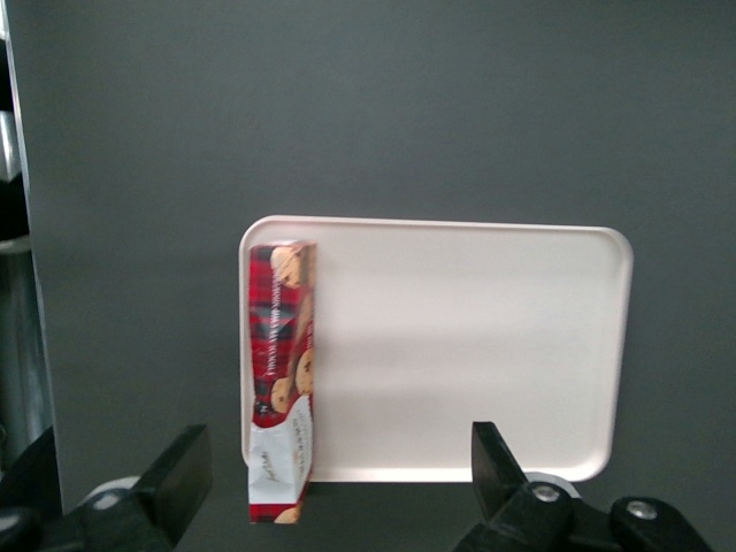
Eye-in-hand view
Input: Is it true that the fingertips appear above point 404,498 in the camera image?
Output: Yes.
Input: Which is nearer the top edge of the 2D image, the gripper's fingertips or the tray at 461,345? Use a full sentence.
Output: The tray at 461,345 is nearer the top of the 2D image than the gripper's fingertips.
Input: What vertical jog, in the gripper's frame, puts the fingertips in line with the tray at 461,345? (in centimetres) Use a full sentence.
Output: The up/down move of the end effector in its own frame that lines it up with the tray at 461,345 is 5.3 cm down.
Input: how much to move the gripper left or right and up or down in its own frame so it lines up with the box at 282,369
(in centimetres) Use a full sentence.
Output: To center the box at 282,369 on the tool axis, the gripper moves 5.5 cm to the left and 4.4 cm down.
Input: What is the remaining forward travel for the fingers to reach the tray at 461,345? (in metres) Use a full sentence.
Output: The forward offset of the tray at 461,345 from the gripper's fingertips along the approach axis is 0.263 m.
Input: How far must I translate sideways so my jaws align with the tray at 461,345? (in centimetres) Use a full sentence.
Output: Centering the tool tip on the tray at 461,345 calls for a sideways translation of 10.1 cm to the right.
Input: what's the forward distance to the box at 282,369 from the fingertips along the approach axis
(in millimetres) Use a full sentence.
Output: The along-axis distance from the fingertips to the box at 282,369 works out to 173 mm.
